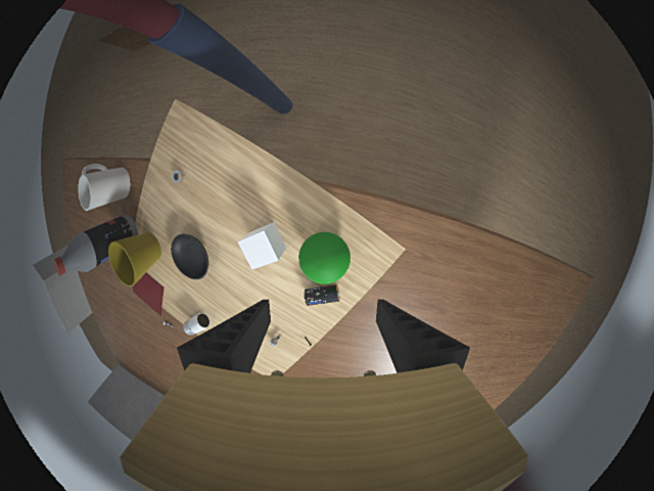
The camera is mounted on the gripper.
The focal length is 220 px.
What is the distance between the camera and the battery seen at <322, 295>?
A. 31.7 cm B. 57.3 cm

A

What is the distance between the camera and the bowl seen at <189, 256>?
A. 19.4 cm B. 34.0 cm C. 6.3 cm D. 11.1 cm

B

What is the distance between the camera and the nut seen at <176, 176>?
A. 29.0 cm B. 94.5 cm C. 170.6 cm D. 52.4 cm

A

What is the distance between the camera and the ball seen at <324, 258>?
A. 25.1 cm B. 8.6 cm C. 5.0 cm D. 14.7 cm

A

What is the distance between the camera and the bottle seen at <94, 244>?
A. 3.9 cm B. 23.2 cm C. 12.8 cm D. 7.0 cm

B

